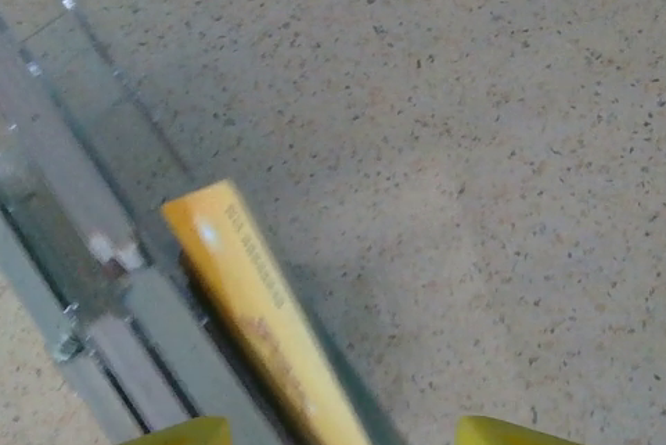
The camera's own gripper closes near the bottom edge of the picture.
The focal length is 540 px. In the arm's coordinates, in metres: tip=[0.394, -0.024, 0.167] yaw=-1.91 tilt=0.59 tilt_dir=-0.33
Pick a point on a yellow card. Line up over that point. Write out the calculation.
Yellow card: pixel (277, 348)
Spot straight below the gripper: (343, 411)
Offset right in the image ≈ -0.015 m
Offset up in the image ≈ 0.014 m
Image right, in the arm's axes = (cos(yaw), sin(yaw)) = (cos(-1.91), sin(-1.91)) = (-0.333, -0.943)
Image up, in the arm's axes = (-sin(yaw), cos(yaw)) = (0.943, -0.333)
Move = offset right × image right + offset up × image up = -0.015 × (-0.333, -0.943) + 0.014 × (0.943, -0.333) = (0.018, 0.009) m
Target = tip + move = (0.394, -0.024) + (0.018, 0.009) = (0.412, -0.015) m
Distance to move = √(0.018² + 0.009²) = 0.02012 m
Lined up to begin with (within 0.02 m)? 0.02012 ≥ 0.02, so no
